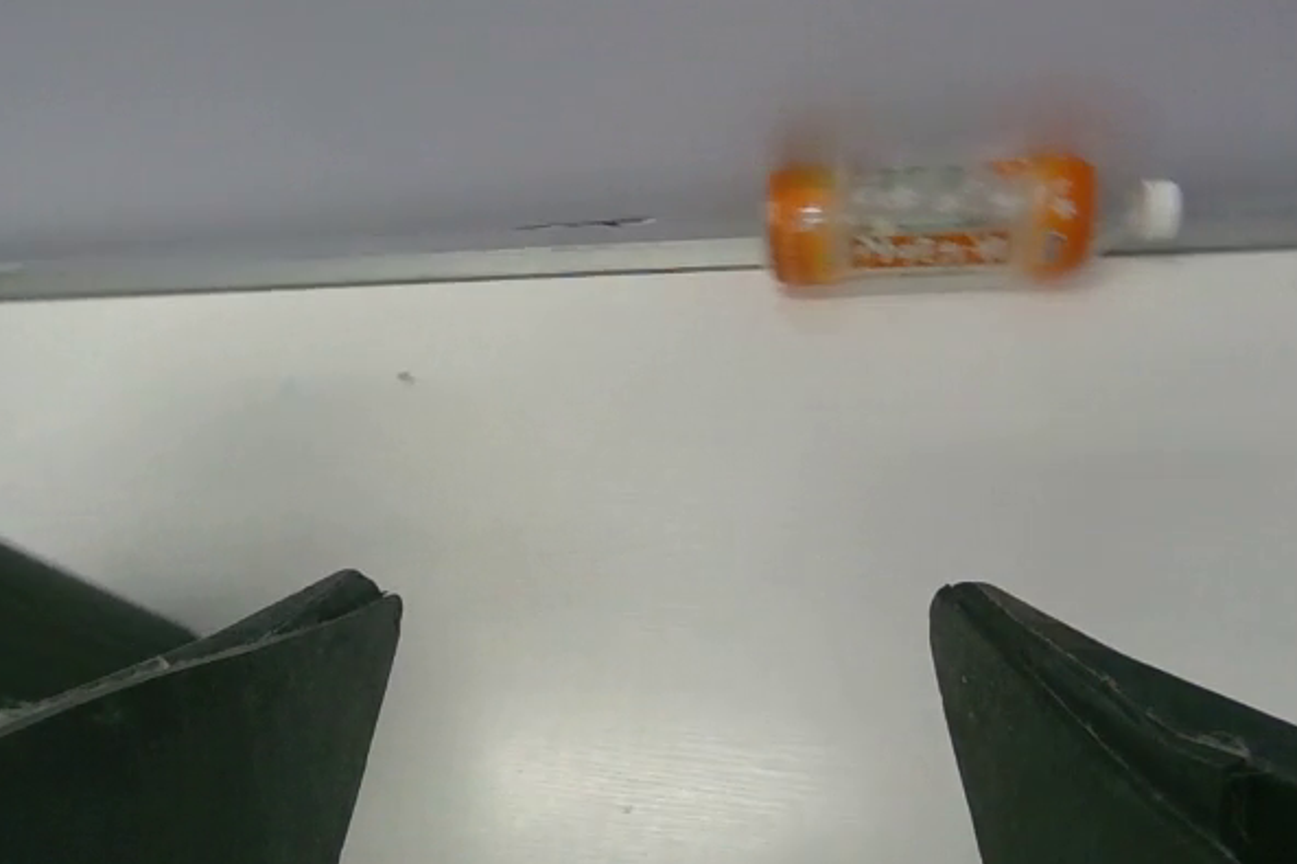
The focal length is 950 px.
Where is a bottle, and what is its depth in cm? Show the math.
Position in the image: (1013, 217)
Edge pixels: (768, 225), (1179, 213)
Span in pixels = sqrt((1179 - 768)**2 + (225 - 213)**2) = 411 px
Real span ~ 21.6 cm
Distance from the camera = focal length * real span / span in pixels = 950 * 21.6 / 411 = 49.9 cm
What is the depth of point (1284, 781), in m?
0.07
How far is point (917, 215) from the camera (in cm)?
50.7
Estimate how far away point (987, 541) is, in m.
0.49
